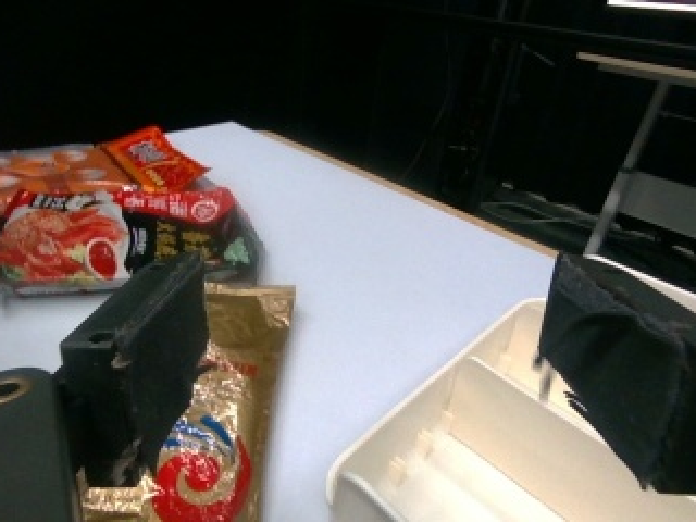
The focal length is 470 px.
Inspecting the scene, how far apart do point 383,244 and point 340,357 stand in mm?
174

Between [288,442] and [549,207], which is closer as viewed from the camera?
[288,442]

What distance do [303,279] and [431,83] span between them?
4.370 ft

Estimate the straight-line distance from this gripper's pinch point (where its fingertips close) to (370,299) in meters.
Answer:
0.288

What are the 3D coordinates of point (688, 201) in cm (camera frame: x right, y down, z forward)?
(105.3, -18.6, 150.3)

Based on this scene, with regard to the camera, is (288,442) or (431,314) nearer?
(288,442)

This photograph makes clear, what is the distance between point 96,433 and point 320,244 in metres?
0.403

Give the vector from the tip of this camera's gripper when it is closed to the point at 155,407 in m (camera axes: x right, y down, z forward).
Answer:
(-0.034, 0.017, -0.039)

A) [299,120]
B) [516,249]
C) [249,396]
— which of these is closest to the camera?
[249,396]

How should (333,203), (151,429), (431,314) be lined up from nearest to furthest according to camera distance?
(151,429) < (431,314) < (333,203)

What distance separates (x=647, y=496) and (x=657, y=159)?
6.051 ft

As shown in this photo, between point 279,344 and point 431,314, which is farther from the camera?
point 431,314

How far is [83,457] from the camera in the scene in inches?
2.65

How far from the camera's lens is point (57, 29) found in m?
1.077

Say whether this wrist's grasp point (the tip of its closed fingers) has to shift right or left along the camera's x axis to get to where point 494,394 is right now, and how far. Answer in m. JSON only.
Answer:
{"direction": "right", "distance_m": 0.072}

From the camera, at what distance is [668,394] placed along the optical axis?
64 millimetres

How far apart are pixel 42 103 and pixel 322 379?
1.180 m

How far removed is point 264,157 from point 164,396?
60.3 centimetres

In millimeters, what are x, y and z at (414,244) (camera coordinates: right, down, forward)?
(67, -17, 488)

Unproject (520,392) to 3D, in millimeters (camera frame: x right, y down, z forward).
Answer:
(85, 65, 238)

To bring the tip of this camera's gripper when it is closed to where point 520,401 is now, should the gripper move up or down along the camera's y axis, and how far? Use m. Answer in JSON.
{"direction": "down", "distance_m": 0.064}

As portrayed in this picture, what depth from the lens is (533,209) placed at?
2.158 meters

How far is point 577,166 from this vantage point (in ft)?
6.827

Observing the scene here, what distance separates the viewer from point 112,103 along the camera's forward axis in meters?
1.253

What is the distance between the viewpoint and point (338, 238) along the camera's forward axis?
0.483 metres

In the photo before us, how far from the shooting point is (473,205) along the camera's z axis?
1.937m

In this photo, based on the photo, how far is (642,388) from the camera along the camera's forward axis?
68 mm
